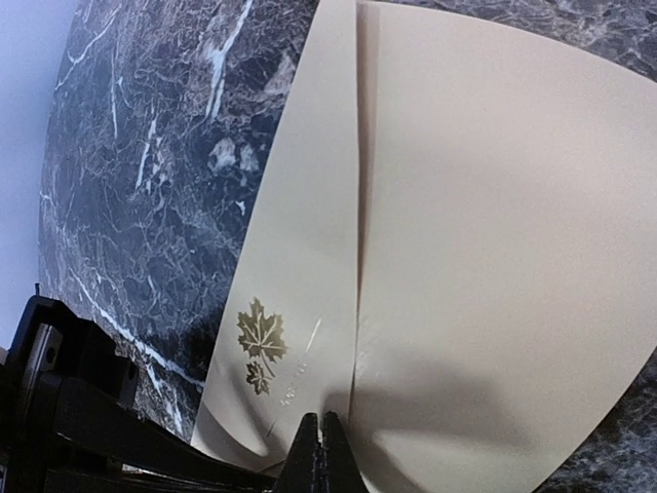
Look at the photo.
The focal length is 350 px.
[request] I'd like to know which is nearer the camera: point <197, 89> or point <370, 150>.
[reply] point <370, 150>
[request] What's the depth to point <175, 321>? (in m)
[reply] 0.15
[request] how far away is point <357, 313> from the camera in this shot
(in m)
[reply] 0.09
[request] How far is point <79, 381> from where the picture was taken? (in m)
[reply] 0.09
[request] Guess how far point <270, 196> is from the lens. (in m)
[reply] 0.11
